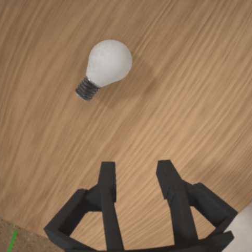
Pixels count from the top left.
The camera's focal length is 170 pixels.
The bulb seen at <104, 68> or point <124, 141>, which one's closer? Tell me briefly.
The bulb seen at <104, 68>, I think.
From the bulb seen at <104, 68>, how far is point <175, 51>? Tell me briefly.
Estimated: 4.5 inches.
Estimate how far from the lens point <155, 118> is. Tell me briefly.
10.5 inches or so.
